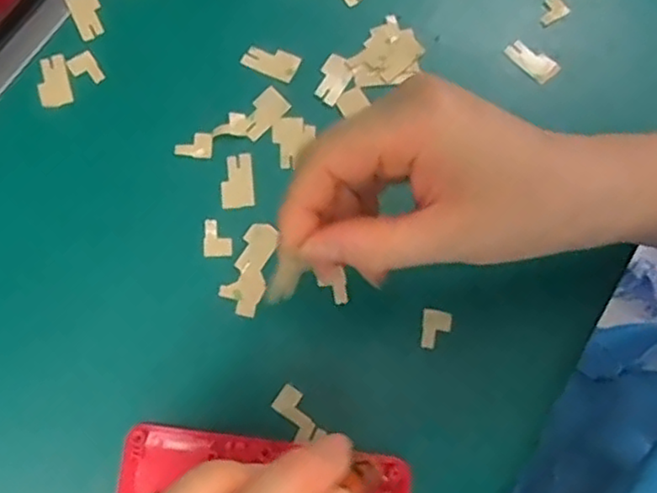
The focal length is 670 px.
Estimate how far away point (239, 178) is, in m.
0.33
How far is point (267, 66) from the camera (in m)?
0.34
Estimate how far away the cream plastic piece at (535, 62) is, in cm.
36.2
